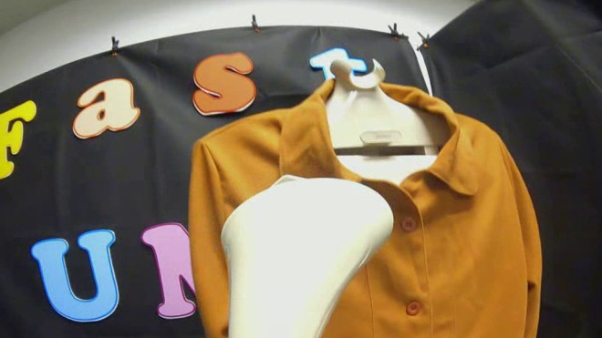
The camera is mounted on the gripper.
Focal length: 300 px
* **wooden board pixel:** not in view
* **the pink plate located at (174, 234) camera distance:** not in frame
* **the orange shirt located at (452, 268) z-depth:** 0.28 m
* **point (98, 228) depth value:** 0.71 m
